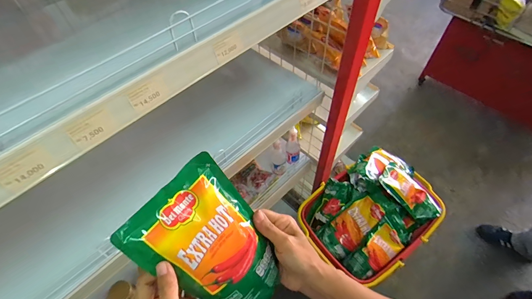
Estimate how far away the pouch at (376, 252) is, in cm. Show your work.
Edges: (398, 223), (349, 272)
Physical size ≈ 19.2 cm
Size in pixels = √((398 − 349)² + (272 − 223)²) = 69 px
Focal length ≈ 290 px
Depth = focal length × physical size / size in pixels = 290 × 19.2 / 69 = 80.7 cm
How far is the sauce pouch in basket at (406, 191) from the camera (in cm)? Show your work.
Edges: (385, 167), (436, 217)
Physical size ≈ 21.9 cm
Size in pixels = √((436 − 385)² + (217 − 167)²) = 71 px
Depth = focal length × physical size / size in pixels = 290 × 21.9 / 71 = 89.5 cm
